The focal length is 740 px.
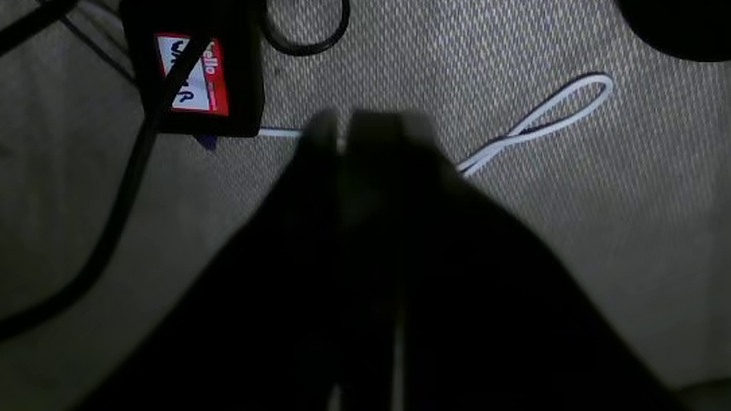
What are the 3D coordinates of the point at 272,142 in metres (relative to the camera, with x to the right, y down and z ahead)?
(-0.098, -0.066, 0.790)

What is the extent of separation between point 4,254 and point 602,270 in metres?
0.757

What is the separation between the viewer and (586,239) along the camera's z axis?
2.950 feet

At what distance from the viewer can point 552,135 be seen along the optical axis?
779 millimetres

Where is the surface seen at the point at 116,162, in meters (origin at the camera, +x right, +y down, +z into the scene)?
(-0.271, -0.046, 0.815)

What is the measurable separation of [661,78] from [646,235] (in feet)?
0.785

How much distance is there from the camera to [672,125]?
76.8 cm

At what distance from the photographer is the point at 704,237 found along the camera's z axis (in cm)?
89.8

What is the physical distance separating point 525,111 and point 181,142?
36.2 cm

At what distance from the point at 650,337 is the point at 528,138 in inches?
17.85

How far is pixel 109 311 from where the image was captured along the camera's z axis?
3.311ft

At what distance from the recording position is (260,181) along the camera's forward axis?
83.0 cm

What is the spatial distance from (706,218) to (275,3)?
1.846 feet

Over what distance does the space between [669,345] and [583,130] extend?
46.7 cm

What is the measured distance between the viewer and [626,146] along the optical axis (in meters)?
0.791

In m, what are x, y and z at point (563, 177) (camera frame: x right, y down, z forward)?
(0.222, -0.031, 0.826)

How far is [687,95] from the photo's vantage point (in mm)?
738

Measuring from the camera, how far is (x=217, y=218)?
2.874 feet
